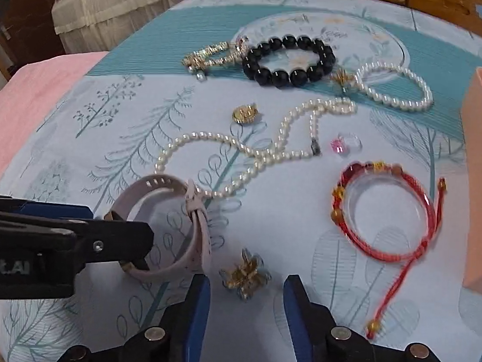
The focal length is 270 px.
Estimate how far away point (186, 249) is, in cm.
14.5
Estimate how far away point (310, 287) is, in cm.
12.4
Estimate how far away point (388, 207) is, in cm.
13.5
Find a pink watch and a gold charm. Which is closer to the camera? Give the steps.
Pink watch: pixel (195, 260), depth ≈ 13.8 cm
Gold charm: pixel (244, 115), depth ≈ 18.5 cm
Depths: 13.8 < 18.5
Closer to the camera: pink watch
